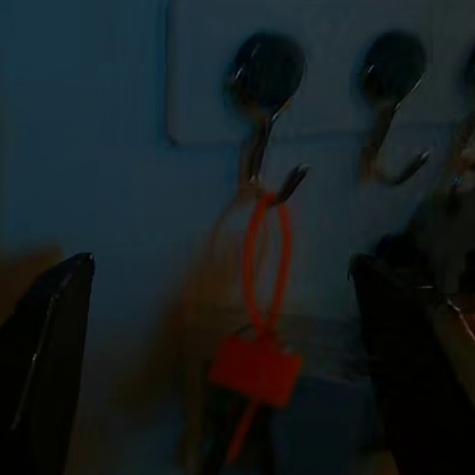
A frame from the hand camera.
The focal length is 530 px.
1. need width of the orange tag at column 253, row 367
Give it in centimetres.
2.2 centimetres
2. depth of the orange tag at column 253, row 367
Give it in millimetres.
134 millimetres
